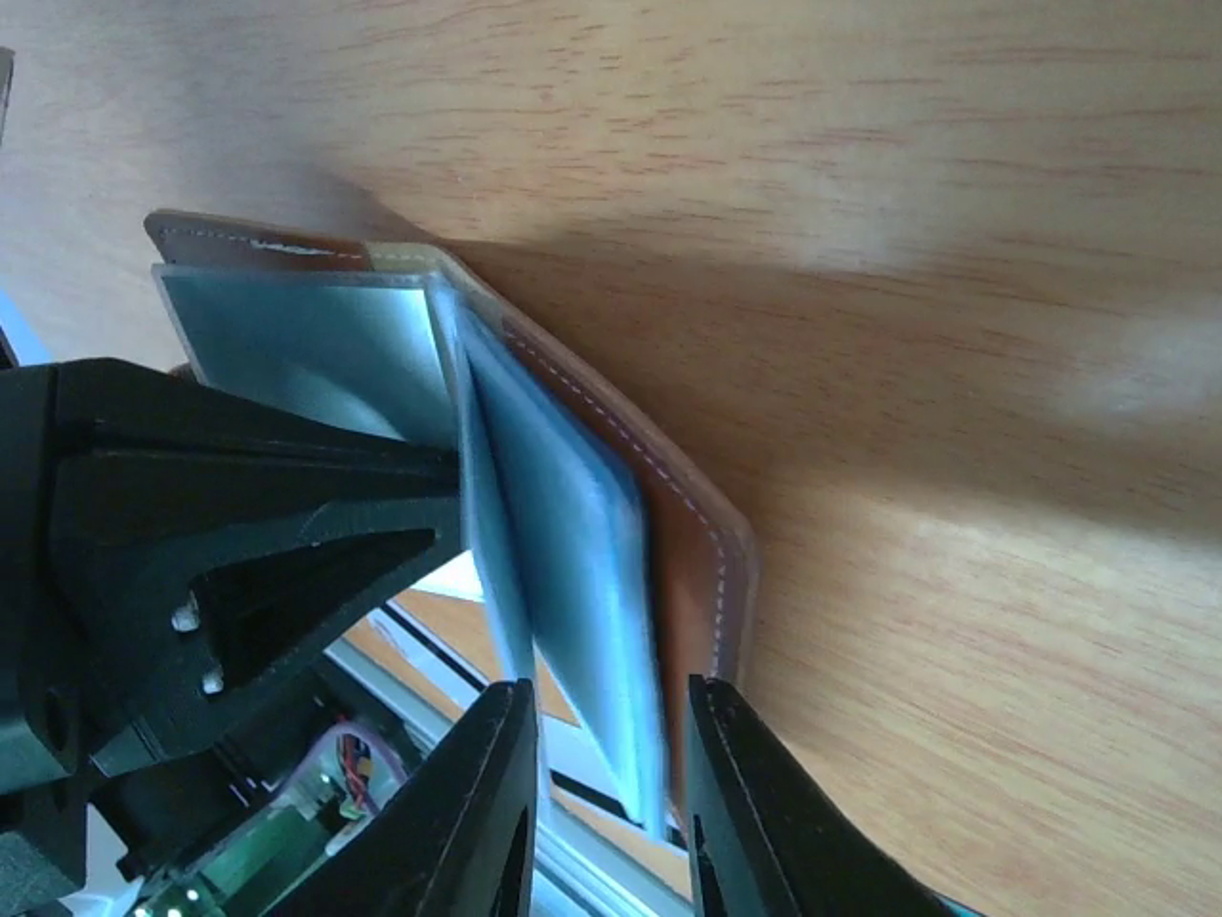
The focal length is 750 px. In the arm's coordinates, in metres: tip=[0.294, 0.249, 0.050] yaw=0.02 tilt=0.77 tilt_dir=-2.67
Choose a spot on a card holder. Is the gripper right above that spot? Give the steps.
Card holder: at (697, 549)
Going straight down, the gripper lands at: (752, 565)
Offset right in the picture ≈ -0.008 m
Offset up in the picture ≈ 0.000 m
Picture right, in the arm's axes = (cos(yaw), sin(yaw)) = (cos(0.02), sin(0.02)) = (1.000, 0.020)
Picture up, in the arm's axes = (-sin(yaw), cos(yaw)) = (-0.020, 1.000)
Move = offset right · picture right + offset up · picture up = -0.008 · (1.000, 0.020) + 0.000 · (-0.020, 1.000) = (-0.008, 0.000) m
New position = tip + move = (0.294, 0.249) + (-0.008, 0.000) = (0.286, 0.249) m
Distance to move = √((-0.008)² + 0.000²) = 0.008 m
Lined up (within 0.02 m)? 0.008 < 0.02, so yes
